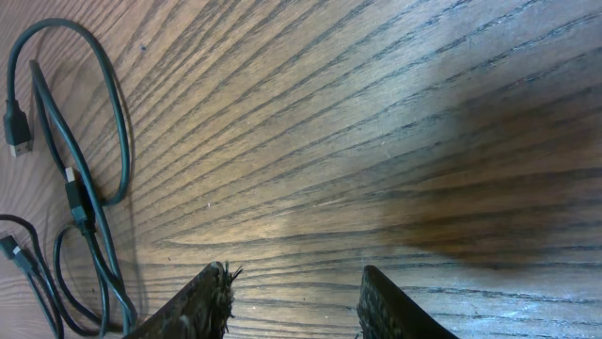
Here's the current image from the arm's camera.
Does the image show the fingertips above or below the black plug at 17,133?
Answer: below
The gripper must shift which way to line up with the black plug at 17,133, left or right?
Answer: left
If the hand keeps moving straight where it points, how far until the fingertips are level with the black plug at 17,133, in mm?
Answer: 152
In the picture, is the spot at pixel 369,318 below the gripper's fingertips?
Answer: yes
